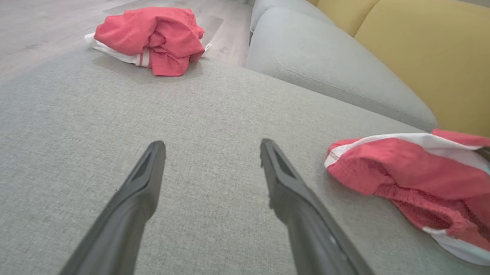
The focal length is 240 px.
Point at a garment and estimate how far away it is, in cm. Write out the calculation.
Location: (422, 169)
Edges: (416, 225), (473, 135)
Size in pixels = √((473 − 416)² + (225 − 135)²) = 107 px
True size ≈ 10.4 cm
Distance = focal length × true size / size in pixels = 240 × 10.4 / 107 = 23.3 cm
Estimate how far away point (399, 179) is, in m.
0.225
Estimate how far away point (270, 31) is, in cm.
101.1
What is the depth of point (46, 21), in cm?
125.0
